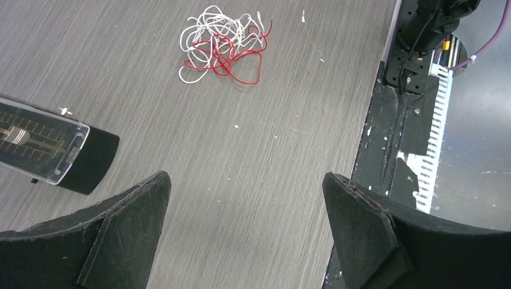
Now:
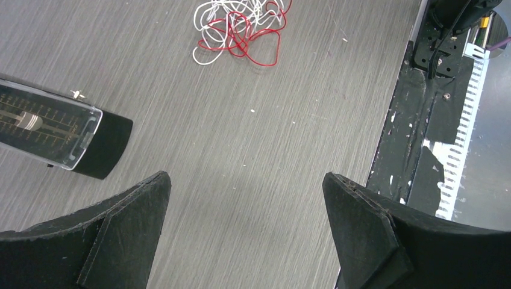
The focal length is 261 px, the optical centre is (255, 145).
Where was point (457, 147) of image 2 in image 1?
[429, 158]
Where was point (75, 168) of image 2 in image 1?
[60, 183]
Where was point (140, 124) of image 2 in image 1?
[127, 140]
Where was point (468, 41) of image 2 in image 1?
[433, 62]
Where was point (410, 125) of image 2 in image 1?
[385, 138]
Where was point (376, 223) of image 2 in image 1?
on the gripper
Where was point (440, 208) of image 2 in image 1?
hidden
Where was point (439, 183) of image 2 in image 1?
[414, 193]
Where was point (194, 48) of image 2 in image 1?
[180, 68]
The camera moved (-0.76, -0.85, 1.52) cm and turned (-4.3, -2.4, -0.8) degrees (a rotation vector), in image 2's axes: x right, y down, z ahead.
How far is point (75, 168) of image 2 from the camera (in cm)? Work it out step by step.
In image 1: (60, 183)
Lens distortion: small
Without the rotation = (60, 183) rotated by (4.3, 2.4, 0.8) degrees = (78, 160)
Parallax in y = 160 − 168 = -8 px, too small to triangulate
Estimated depth ≈ 30.1 cm
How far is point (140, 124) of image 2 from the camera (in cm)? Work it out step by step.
In image 1: (127, 140)
Lens distortion: small
Without the rotation = (127, 140) rotated by (4.3, 2.4, 0.8) degrees = (140, 119)
Parallax in y = 119 − 124 = -5 px, too small to triangulate
Estimated depth ≈ 37.4 cm
